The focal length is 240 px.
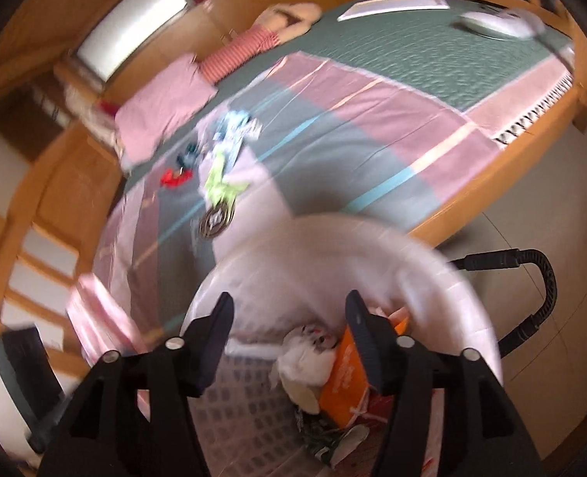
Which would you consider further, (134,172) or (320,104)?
(134,172)

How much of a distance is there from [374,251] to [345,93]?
13.96 inches

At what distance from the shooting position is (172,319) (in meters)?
0.328

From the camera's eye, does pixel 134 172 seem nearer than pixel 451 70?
No

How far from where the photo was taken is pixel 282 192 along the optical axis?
329 millimetres

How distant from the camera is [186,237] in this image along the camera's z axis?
1.315 feet

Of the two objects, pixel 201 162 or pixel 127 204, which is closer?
pixel 201 162

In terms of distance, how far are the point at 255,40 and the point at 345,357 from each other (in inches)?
48.11

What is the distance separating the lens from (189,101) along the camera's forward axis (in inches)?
31.04

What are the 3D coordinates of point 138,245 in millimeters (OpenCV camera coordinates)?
(-384, 18, 503)

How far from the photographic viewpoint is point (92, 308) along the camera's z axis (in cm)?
14.0

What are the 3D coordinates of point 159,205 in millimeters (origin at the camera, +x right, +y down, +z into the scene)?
(-338, -83, 532)

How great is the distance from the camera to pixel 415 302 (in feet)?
0.507

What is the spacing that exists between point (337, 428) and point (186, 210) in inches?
17.75

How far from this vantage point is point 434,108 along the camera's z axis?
0.863 ft

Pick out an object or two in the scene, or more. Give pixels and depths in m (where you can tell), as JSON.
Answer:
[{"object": "crumpled white tissue", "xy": [307, 359], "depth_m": 0.230}, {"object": "black curved handle", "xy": [550, 286]}, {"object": "pink wrapper", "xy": [98, 318], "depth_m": 0.138}, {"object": "orange packet", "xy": [346, 384], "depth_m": 0.210}]

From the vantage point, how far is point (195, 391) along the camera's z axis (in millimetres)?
63

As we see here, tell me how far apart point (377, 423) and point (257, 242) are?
230 mm
